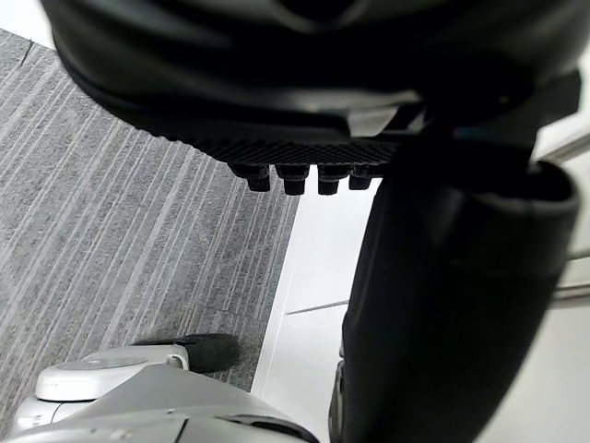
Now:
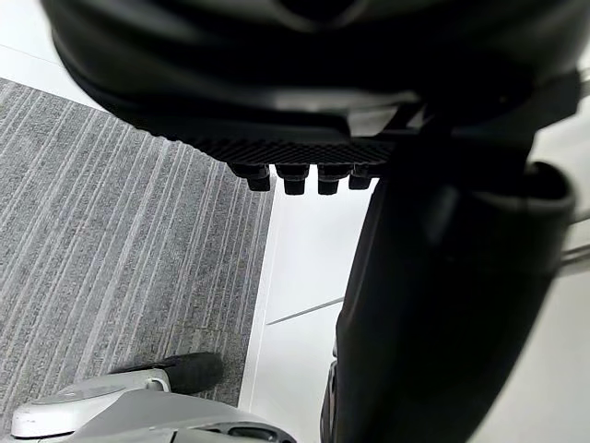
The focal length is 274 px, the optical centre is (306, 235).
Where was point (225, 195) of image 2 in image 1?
hidden
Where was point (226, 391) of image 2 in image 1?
[240, 374]
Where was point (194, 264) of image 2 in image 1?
[221, 247]
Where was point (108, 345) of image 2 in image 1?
[133, 317]
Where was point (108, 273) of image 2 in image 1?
[139, 248]
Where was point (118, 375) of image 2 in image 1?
[141, 347]
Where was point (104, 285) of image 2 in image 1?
[135, 259]
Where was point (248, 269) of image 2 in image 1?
[271, 257]
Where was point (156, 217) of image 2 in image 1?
[188, 197]
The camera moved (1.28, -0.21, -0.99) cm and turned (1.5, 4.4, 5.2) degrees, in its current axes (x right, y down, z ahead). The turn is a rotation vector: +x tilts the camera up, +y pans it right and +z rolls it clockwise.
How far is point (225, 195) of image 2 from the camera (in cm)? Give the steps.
In image 1: hidden, so can't triangulate
Depth ~ 72.1 cm
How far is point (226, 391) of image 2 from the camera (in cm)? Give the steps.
In image 1: (240, 374)
Lens distortion: small
Corrected for the turn = (240, 374) rotated by (-1.5, -4.4, -5.2) degrees = (230, 393)
Parallax in x = 230 - 226 = 4 px, too small to triangulate
Depth ~ 57.2 cm
